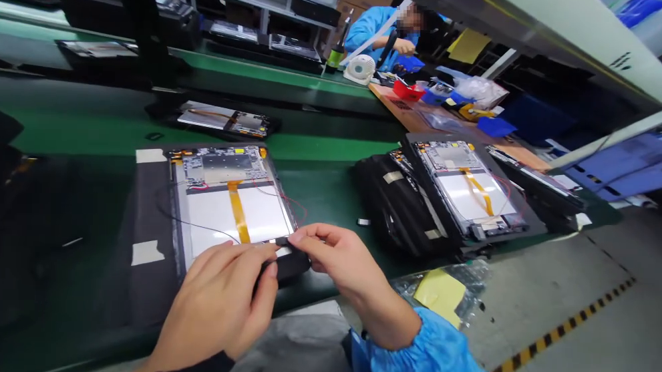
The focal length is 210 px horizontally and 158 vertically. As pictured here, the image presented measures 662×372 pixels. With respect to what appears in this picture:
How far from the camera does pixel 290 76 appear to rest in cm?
80.0

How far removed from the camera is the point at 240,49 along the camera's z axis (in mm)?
807

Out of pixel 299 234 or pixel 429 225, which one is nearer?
pixel 299 234

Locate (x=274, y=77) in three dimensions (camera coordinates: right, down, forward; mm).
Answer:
(-215, -542, 741)

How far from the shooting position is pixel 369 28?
1.034 meters

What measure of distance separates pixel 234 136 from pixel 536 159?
1.232 metres

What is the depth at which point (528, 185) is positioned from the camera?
15.25 inches

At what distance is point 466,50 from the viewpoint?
0.835 meters

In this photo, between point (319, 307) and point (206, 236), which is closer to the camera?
point (319, 307)

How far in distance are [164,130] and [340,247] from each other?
18.51 inches

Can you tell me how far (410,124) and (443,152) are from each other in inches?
20.15

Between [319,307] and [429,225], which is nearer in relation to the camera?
[429,225]

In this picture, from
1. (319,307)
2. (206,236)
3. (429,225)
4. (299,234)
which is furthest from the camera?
(206,236)

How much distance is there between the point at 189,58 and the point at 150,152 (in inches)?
25.45

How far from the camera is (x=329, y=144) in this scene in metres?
0.560

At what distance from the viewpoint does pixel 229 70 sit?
0.666 m

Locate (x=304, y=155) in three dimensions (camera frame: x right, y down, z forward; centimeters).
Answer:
(-6.8, -10.7, 53.6)

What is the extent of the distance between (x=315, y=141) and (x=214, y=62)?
53.1 cm

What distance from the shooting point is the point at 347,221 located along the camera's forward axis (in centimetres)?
43.3

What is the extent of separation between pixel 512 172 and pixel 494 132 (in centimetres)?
72.6

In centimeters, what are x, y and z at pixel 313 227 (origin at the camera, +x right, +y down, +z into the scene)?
(-2.1, 6.6, 26.0)

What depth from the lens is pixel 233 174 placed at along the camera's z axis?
0.891 feet

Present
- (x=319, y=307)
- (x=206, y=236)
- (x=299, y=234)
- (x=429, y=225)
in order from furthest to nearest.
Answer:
1. (x=206, y=236)
2. (x=319, y=307)
3. (x=429, y=225)
4. (x=299, y=234)
